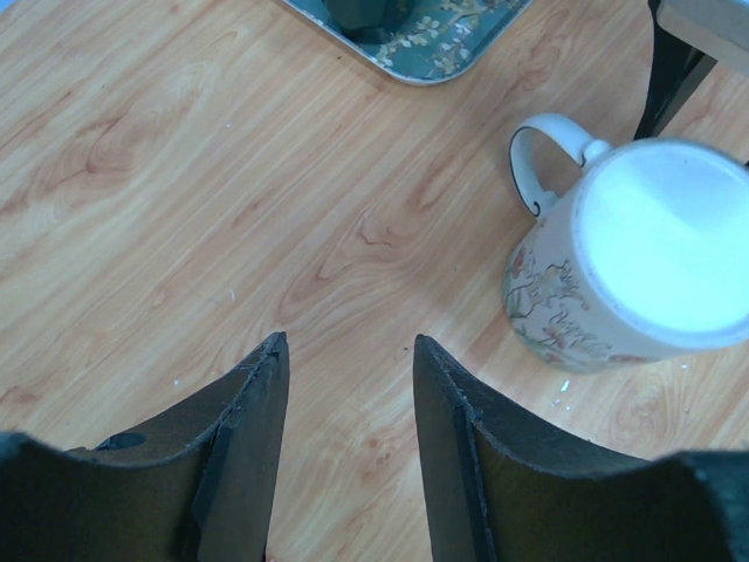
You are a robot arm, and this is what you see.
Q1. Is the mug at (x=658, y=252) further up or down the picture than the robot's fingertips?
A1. The mug at (x=658, y=252) is further up in the picture.

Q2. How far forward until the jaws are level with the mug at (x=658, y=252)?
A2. About 6.9 cm.

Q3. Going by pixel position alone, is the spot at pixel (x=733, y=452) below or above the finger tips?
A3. In the image, the spot at pixel (x=733, y=452) is below the finger tips.

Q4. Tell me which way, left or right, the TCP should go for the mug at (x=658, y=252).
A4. I'd say right.

